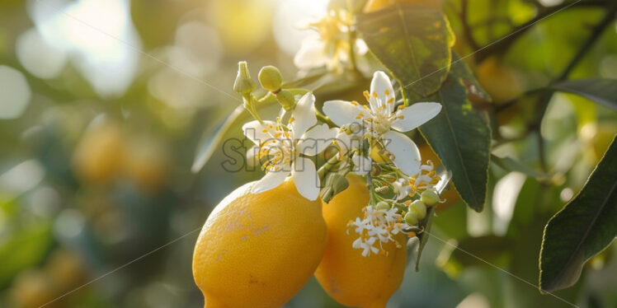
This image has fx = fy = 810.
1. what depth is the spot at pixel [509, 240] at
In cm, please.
50.7
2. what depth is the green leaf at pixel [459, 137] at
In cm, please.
36.1
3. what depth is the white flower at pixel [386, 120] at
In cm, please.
35.2
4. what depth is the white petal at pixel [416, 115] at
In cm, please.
35.0
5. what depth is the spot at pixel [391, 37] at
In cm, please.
37.4
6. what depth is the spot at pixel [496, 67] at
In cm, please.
49.6
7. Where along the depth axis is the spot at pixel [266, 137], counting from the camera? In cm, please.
36.5
